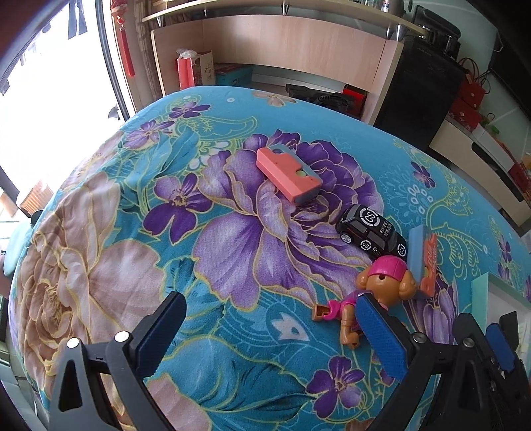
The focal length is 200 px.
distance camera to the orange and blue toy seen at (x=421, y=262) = 14 cm
